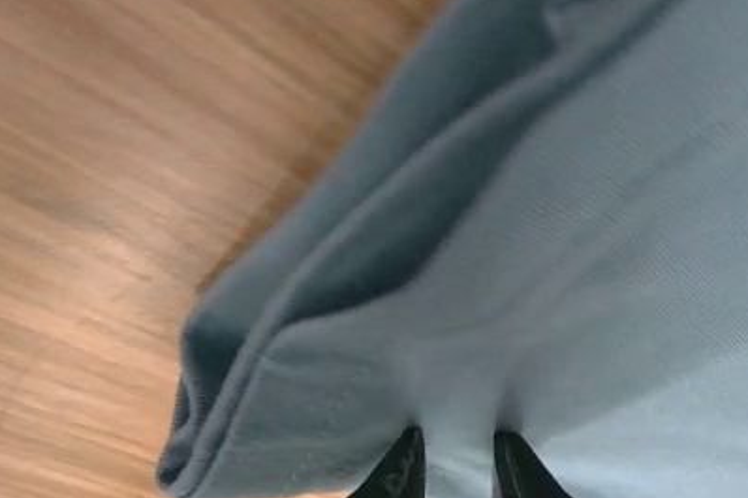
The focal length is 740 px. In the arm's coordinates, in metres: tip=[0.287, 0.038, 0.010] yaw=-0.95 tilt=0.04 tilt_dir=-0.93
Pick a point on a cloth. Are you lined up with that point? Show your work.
Cloth: at (703, 211)
Spot straight below the gripper: (460, 434)
Error right in the image ≈ 0.035 m
Error up in the image ≈ 0.058 m
Image right, in the arm's axes = (cos(yaw), sin(yaw)) = (cos(-0.95), sin(-0.95)) = (0.582, -0.813)
Image up, in the arm's axes = (-sin(yaw), cos(yaw)) = (0.813, 0.582)
Move = error right × image right + error up × image up = 0.035 × (0.582, -0.813) + 0.058 × (0.813, 0.582) = (0.068, 0.005) m
New position = tip + move = (0.287, 0.038) + (0.068, 0.005) = (0.355, 0.043) m
Distance to move = √(0.068² + 0.005²) = 0.068 m
Lined up (within 0.02 m)? 0.068 ≥ 0.02, so no
